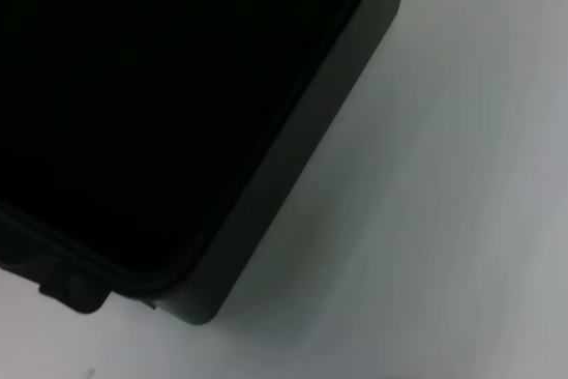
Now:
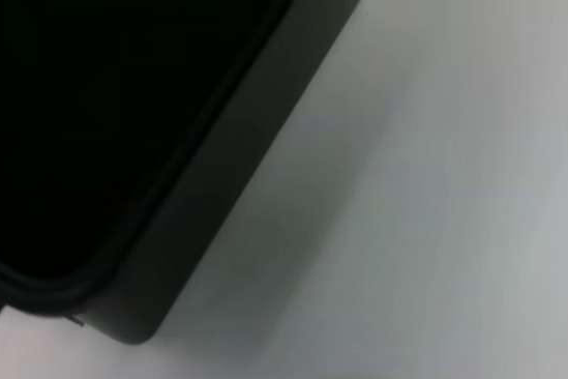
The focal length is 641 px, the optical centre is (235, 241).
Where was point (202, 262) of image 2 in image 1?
[253, 257]
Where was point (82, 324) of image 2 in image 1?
[154, 307]
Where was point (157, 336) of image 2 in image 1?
[216, 318]
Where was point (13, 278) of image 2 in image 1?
[116, 271]
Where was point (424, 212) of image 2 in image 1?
[446, 215]
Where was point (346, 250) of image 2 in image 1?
[377, 247]
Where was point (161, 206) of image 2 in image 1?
[227, 216]
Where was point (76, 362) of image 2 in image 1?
[149, 340]
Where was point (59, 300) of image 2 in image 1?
[151, 288]
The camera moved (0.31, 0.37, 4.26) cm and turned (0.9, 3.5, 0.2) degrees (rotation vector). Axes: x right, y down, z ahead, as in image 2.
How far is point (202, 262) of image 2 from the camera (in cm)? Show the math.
In image 1: (253, 257)
Lens distortion: small
Without the rotation = (253, 257) rotated by (-0.9, -3.5, -0.2) degrees = (214, 267)
Disparity in x = 214 - 202 = 12 px
Pixels from centre = 214 - 235 = -21 px
Depth = (focal length * move right - pixels from centre * move ahead) / disparity = (641 * 0.31 - (-21) * 4.26) / 12 = (198.71 - (-89.46)) / 12 = 288.17 / 12 = 24.0 cm
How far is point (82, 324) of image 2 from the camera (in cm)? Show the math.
In image 1: (154, 307)
Lens distortion: small
Without the rotation = (154, 307) rotated by (-0.9, -3.5, -0.2) degrees = (114, 318)
Disparity in x = 114 - 82 = 32 px
Pixels from centre = 114 - 235 = -121 px
Depth = (focal length * move right - pixels from centre * move ahead) / disparity = (641 * 0.31 - (-121) * 4.26) / 32 = (198.71 - (-515.46)) / 32 = 714.17 / 32 = 22.3 cm
